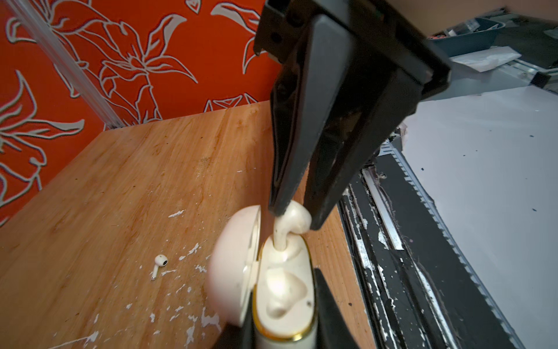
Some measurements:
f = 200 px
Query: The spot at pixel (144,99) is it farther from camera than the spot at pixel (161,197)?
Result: yep
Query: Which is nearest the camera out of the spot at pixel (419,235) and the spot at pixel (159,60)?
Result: the spot at pixel (419,235)
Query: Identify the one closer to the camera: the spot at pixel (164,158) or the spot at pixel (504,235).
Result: the spot at pixel (504,235)
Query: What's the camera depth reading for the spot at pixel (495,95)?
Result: 446 millimetres
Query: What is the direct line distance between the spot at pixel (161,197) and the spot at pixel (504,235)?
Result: 555 millimetres
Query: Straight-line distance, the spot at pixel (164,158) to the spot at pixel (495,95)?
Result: 801 millimetres
